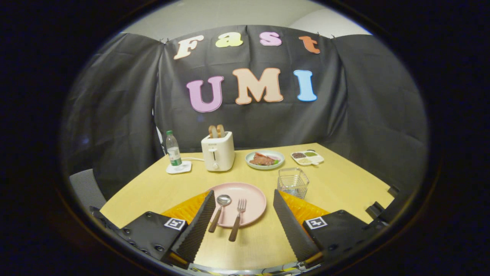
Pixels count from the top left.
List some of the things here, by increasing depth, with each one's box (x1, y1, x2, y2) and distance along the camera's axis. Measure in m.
- fork: [229, 199, 247, 242]; 0.328 m
- pink plate: [210, 182, 266, 227]; 0.348 m
- spoon: [208, 195, 232, 233]; 0.350 m
- white toaster: [201, 131, 235, 171]; 0.537 m
- plastic bottle: [166, 130, 182, 166]; 0.541 m
- white divided dish: [291, 150, 324, 166]; 0.571 m
- plate of food: [245, 150, 285, 170]; 0.607 m
- white coaster: [166, 161, 192, 174]; 0.624 m
- white divided dish: [245, 150, 285, 170]; 0.708 m
- colorful letter: [232, 68, 283, 105]; 0.815 m
- colorful letter: [186, 76, 224, 113]; 0.819 m
- colorful letter: [294, 70, 317, 102]; 0.837 m

